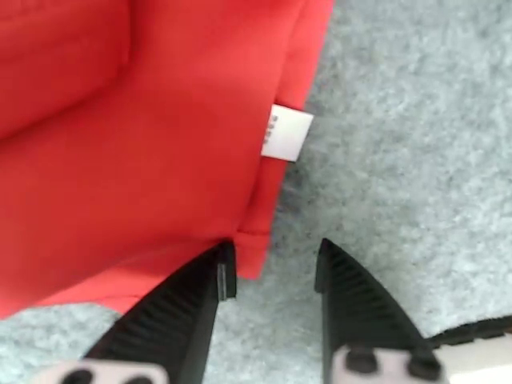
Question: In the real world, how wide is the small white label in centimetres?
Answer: 1.2

